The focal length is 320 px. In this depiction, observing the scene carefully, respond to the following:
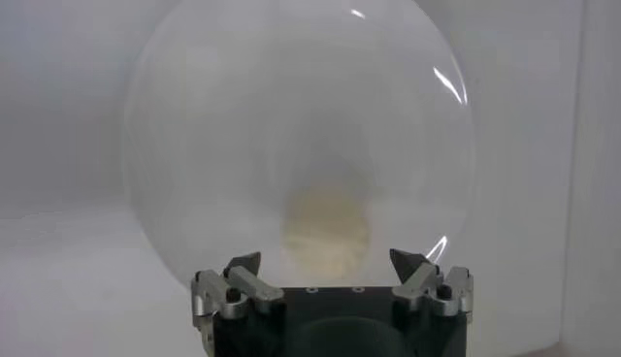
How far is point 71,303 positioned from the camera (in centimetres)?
25.2

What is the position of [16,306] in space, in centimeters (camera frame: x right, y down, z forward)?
(-22.6, 9.2, 24.1)

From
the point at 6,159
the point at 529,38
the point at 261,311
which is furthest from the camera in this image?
the point at 529,38

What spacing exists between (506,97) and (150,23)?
0.358 m

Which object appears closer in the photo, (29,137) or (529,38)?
(29,137)

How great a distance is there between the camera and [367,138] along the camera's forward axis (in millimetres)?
305

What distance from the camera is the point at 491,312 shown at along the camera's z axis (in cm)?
38.0

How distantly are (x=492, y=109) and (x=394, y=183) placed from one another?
0.475 ft

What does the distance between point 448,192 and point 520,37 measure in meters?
0.192

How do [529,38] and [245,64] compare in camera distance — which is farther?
[529,38]

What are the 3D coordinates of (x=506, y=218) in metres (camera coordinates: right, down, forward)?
(0.226, 0.040, 0.372)

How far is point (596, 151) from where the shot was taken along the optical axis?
37.4cm

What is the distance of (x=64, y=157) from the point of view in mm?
242

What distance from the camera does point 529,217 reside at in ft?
1.258

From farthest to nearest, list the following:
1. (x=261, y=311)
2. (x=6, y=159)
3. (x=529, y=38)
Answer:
(x=529, y=38)
(x=6, y=159)
(x=261, y=311)

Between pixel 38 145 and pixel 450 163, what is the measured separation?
359mm

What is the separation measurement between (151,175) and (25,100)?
4.05 inches

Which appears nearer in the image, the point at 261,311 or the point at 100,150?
the point at 261,311

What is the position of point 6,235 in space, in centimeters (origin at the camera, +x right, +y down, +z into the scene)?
(-22.8, 3.8, 23.6)

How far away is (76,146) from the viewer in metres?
0.243

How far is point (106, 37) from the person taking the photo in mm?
243

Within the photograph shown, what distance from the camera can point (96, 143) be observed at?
247mm

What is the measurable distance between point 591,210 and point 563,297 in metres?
0.121
